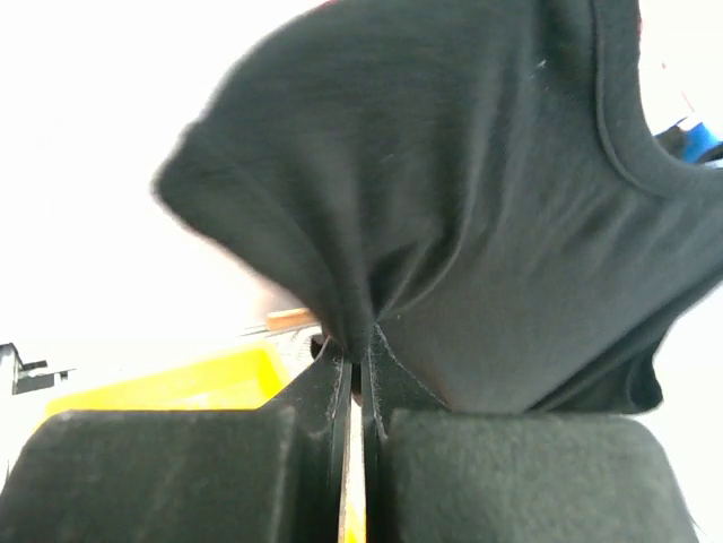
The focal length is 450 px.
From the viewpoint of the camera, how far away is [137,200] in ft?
1.572

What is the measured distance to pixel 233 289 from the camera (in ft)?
2.052

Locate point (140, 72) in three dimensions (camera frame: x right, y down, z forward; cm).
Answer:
(-20.3, -18.6, 40.2)

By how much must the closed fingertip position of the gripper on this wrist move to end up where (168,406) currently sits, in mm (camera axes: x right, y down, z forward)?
(-226, 134, 371)

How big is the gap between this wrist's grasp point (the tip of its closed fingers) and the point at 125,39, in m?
0.382

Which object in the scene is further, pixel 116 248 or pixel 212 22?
pixel 116 248

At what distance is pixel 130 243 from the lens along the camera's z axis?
0.509 meters

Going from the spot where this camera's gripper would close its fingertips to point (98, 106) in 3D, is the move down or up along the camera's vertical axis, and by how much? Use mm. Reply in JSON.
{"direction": "up", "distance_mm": 175}

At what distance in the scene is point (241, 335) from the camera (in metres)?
0.656

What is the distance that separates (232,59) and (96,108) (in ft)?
0.437

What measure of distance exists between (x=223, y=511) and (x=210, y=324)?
2.157 feet

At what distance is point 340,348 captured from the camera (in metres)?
0.115

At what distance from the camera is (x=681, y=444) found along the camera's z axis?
23.41 inches

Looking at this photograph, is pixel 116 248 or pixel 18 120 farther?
pixel 116 248

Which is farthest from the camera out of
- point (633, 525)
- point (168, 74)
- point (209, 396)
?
point (209, 396)

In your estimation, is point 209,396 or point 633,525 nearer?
point 633,525

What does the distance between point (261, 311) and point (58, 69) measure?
1.304ft

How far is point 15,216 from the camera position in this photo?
434 mm

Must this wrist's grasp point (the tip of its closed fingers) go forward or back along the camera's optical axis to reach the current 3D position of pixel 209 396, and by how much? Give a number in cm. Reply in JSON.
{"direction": "forward", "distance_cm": 39.2}

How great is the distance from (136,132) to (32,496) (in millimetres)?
477

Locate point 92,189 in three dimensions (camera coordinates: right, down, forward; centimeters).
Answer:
(-27.6, -8.9, 45.0)

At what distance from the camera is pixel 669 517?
0.098 feet

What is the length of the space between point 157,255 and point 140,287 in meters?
0.054

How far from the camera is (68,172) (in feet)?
1.409

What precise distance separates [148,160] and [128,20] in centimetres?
13.0

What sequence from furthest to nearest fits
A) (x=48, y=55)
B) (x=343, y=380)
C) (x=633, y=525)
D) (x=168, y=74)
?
(x=168, y=74) → (x=48, y=55) → (x=343, y=380) → (x=633, y=525)

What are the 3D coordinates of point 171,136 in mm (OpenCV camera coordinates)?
(-195, -143, 452)
